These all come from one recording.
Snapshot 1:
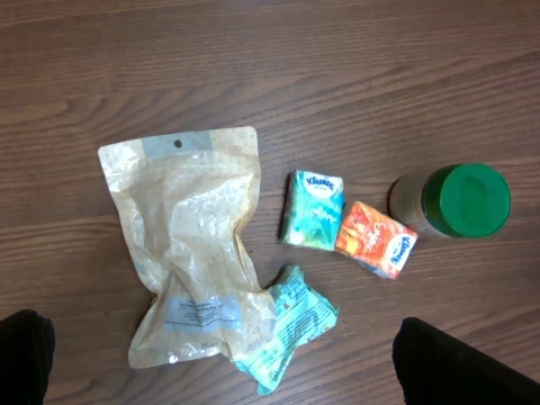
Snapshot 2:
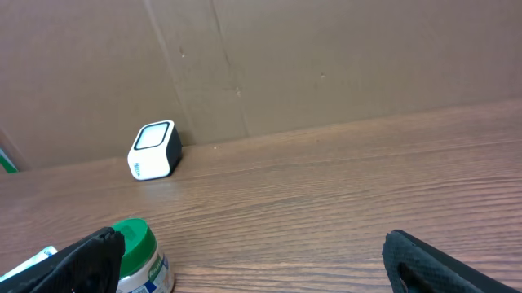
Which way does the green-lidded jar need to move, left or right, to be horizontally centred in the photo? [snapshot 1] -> Left
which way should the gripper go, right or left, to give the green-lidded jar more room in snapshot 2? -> Right
